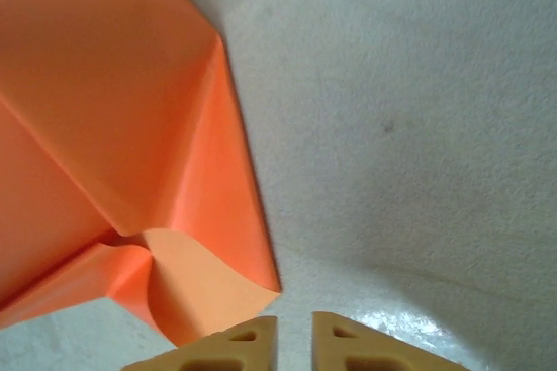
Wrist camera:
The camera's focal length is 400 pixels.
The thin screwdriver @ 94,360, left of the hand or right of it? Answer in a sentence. This photo doesn't show any thin screwdriver.
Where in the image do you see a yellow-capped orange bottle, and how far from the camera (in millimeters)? This image doesn't seem to have a yellow-capped orange bottle in it.
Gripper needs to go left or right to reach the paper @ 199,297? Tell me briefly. Left, I think.
